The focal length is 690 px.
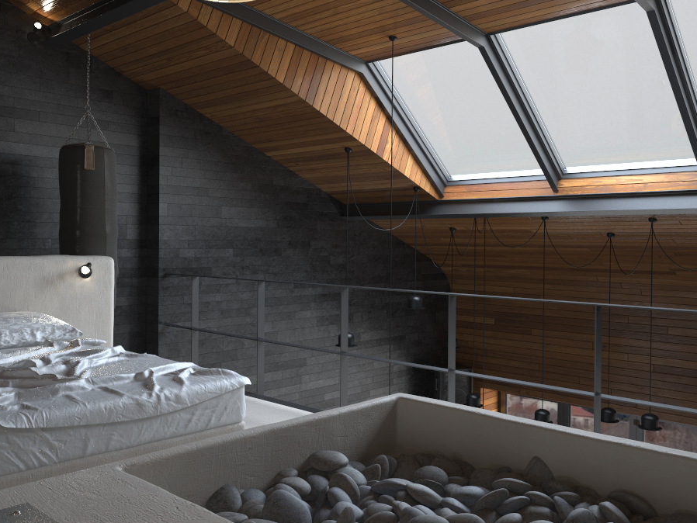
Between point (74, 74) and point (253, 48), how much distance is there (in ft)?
5.65

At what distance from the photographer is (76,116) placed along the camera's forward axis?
19.7 ft

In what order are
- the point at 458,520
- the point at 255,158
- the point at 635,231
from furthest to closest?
the point at 255,158 → the point at 635,231 → the point at 458,520

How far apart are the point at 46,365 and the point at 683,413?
22.6 ft

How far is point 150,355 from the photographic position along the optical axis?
351 centimetres

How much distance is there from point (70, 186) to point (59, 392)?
3000 mm

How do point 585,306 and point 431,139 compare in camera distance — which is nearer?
point 431,139

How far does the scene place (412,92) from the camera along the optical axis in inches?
255

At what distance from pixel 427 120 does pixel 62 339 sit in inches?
160

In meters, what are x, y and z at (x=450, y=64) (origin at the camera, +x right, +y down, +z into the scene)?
(0.89, -1.72, 5.96)

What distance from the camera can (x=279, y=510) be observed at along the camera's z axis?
2113 mm

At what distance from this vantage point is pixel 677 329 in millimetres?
7640

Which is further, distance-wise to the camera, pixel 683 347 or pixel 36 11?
pixel 683 347

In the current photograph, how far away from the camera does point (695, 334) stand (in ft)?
24.6

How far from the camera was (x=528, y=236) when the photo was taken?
24.6 feet

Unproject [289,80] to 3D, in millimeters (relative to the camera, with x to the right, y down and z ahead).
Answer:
(-485, -1501, 5680)

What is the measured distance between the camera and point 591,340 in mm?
8336

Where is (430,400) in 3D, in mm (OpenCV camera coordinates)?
(333, 562, 2802)

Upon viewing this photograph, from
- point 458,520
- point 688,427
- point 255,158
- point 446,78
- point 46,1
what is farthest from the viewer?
point 688,427

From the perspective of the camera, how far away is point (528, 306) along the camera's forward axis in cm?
893

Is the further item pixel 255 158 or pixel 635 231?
pixel 255 158

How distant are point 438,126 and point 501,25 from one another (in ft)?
5.12

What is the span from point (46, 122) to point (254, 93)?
1.75 meters
